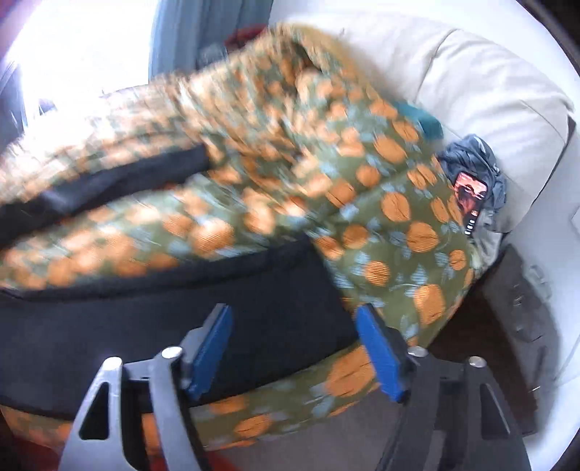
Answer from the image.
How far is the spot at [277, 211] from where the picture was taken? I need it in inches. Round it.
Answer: 12 in.
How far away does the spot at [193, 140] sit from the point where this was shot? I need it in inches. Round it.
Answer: 17 in.
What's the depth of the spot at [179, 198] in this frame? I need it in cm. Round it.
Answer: 31 cm.
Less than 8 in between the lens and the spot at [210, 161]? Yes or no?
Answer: No.
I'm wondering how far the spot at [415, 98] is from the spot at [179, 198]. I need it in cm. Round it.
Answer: 66 cm.
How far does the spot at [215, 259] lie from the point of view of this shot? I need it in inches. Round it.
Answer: 9 in.
